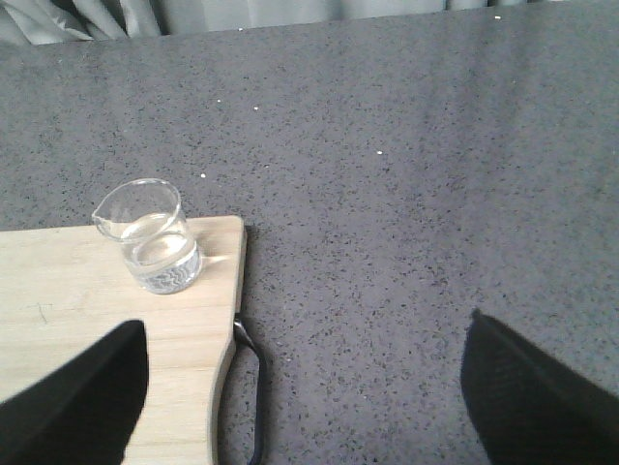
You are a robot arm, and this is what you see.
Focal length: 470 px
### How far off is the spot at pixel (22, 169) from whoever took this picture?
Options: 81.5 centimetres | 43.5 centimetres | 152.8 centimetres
43.5 centimetres

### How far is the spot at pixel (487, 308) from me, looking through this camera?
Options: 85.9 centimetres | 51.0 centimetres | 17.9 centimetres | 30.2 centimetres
30.2 centimetres

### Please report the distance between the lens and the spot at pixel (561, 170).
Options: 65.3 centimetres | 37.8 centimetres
37.8 centimetres

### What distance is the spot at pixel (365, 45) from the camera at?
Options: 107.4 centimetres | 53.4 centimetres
53.4 centimetres

